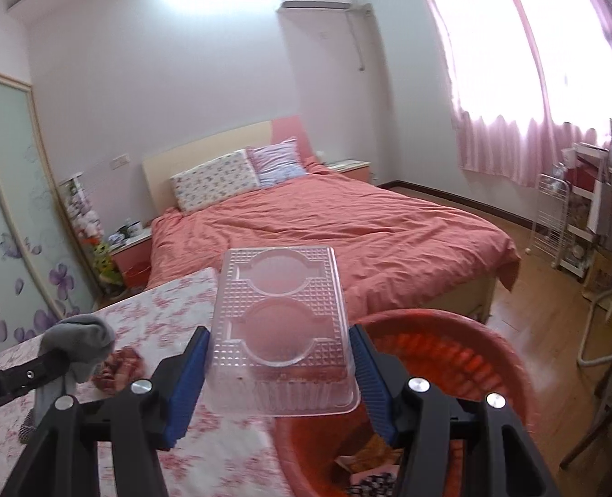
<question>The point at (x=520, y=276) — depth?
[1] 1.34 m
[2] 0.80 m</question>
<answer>1</answer>
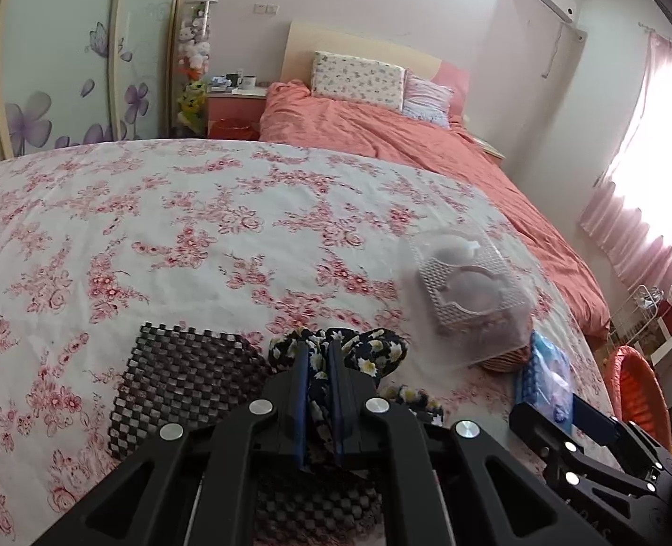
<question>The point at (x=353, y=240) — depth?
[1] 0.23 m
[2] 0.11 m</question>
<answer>1</answer>
